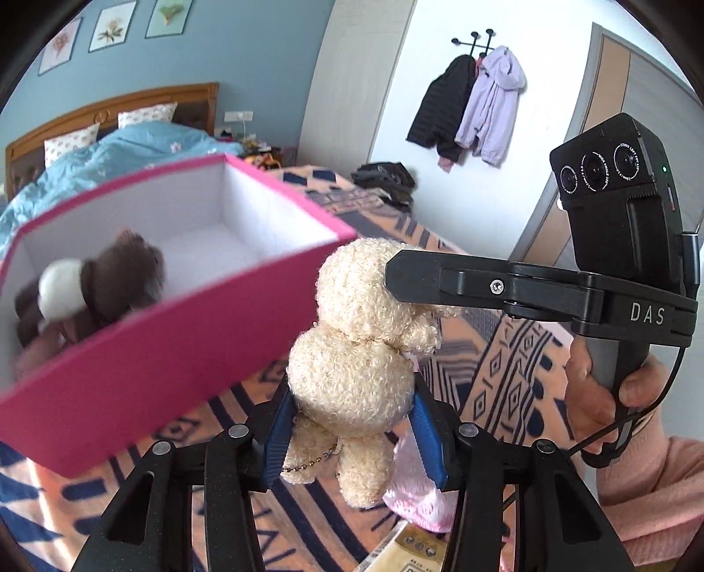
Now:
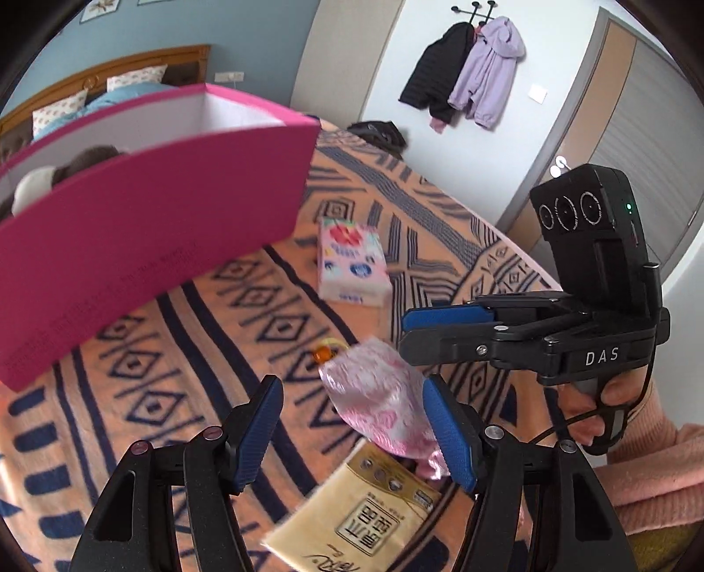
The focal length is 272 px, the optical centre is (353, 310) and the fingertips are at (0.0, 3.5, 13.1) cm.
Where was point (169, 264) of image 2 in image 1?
[215, 373]
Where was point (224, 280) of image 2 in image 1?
[271, 383]
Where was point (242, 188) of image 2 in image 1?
[281, 307]
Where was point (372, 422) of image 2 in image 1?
[414, 511]
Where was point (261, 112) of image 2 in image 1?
[290, 203]
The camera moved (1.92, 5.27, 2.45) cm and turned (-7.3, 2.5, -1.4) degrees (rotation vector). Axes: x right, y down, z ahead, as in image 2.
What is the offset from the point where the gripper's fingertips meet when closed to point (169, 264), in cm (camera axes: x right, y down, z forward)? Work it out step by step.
Same point in image 1: (215, 373)
Lens distortion: too large to triangulate
Depth ≈ 14.8 cm
Right of the camera ≈ -12.2 cm
Down from the camera ≈ -3.0 cm
From the fingertips = (right, down, depth) - fingertips = (-12.2, -3.0, 14.8) - (0.0, 3.5, 13.1) = (-12.2, -6.5, 1.7) cm
Between the fingers? no
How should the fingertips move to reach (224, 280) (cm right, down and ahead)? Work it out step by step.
Same point in image 1: (271, 383)
Lens distortion: too large to triangulate
Depth ≈ 18.4 cm
Right of the camera ≈ -9.6 cm
Down from the camera ≈ -2.2 cm
From the fingertips = (right, down, depth) - fingertips = (-9.6, -2.2, 18.4) - (0.0, 3.5, 13.1) = (-9.6, -5.7, 5.3) cm
Between the fingers? no
